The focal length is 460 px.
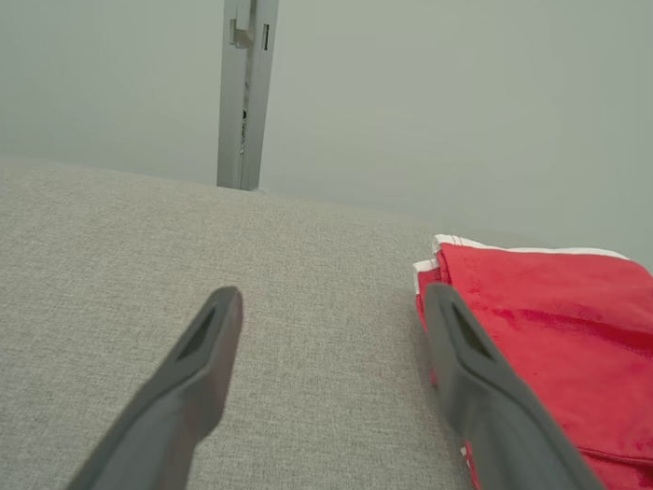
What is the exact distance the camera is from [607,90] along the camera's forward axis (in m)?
0.690

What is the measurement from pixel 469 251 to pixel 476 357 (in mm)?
231

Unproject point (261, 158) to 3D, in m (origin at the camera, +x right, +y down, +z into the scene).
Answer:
(-0.105, -0.138, 0.736)

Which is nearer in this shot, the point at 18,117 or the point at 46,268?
the point at 46,268

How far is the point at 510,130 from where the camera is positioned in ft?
2.352

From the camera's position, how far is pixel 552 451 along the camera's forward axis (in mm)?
67

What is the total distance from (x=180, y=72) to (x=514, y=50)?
1.575ft

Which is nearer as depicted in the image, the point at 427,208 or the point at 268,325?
the point at 268,325

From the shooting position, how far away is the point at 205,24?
0.640 meters

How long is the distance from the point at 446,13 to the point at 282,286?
0.496 m

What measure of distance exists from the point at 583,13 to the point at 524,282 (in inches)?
21.31

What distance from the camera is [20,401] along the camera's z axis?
0.221 metres

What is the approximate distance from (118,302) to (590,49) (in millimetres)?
704

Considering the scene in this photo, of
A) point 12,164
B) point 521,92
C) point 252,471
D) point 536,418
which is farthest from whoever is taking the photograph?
point 521,92

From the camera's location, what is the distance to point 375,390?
271 mm

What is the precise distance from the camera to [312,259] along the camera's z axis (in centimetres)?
37.7

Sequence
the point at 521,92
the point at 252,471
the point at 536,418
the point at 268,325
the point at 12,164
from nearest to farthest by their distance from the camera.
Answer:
1. the point at 536,418
2. the point at 252,471
3. the point at 268,325
4. the point at 12,164
5. the point at 521,92

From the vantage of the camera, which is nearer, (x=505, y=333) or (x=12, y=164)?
(x=505, y=333)

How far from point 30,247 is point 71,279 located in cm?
5.2

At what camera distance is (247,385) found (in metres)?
0.256

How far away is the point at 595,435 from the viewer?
0.724 ft

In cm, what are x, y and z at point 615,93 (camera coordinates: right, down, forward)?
(43.0, -22.5, 69.3)

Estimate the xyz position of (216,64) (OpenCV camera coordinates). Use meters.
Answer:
(-0.160, -0.261, 0.667)
